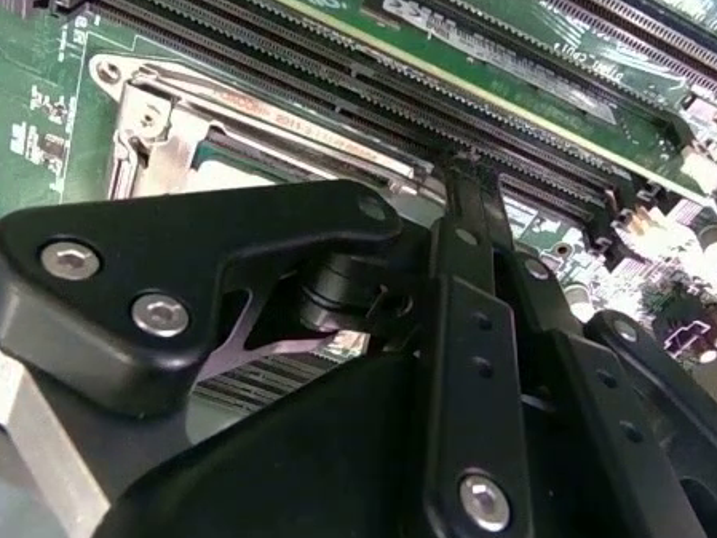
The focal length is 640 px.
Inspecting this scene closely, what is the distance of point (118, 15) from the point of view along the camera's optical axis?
141mm

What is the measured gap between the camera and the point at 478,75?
115mm

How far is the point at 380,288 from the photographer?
11.4 centimetres

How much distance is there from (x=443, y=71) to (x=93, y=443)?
79mm

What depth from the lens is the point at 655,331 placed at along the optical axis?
0.18m

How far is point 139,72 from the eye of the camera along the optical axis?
0.15 metres

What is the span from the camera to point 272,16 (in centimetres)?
13.9

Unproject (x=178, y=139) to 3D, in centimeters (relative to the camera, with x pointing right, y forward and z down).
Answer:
(-4.4, 15.8, -3.2)

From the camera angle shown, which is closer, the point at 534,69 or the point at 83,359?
the point at 83,359

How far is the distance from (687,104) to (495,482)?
0.11m

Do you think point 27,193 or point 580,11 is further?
point 27,193

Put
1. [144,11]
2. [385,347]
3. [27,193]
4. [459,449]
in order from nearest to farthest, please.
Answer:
[459,449], [385,347], [144,11], [27,193]

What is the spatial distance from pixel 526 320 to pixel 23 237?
0.08 meters

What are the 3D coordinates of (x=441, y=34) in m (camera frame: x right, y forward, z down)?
(0.016, 0.118, -0.045)

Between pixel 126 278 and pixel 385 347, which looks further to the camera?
pixel 385 347

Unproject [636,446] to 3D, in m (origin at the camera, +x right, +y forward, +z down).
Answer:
(0.036, 0.081, 0.023)

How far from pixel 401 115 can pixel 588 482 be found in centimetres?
9.9

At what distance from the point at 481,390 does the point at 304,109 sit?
0.320 ft

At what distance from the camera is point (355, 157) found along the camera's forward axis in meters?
0.16

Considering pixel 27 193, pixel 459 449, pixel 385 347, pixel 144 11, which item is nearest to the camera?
pixel 459 449

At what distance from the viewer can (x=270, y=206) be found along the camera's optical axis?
104 millimetres

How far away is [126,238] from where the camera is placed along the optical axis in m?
0.08

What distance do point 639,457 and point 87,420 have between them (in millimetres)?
67
